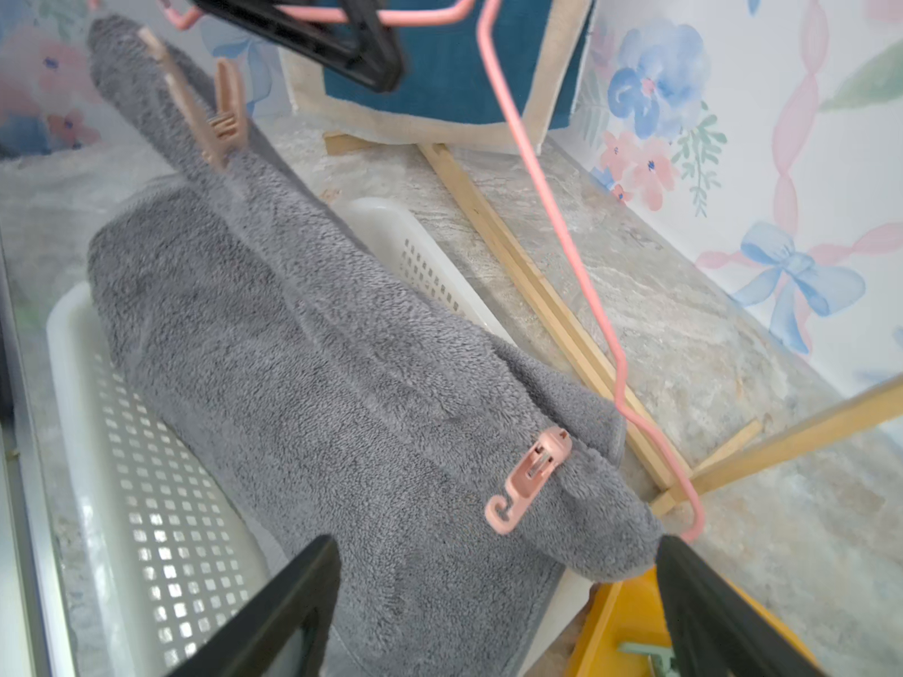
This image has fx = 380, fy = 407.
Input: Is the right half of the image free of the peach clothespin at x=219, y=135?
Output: yes
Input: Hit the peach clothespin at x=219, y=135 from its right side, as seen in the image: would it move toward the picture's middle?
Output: no
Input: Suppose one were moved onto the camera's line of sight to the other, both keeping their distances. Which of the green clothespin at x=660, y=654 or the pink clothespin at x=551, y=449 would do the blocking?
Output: the pink clothespin
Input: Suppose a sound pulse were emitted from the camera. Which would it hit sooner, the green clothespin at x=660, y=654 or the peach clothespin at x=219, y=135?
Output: the peach clothespin
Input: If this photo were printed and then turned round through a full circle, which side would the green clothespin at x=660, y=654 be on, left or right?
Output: right
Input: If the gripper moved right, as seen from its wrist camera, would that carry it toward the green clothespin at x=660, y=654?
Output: yes
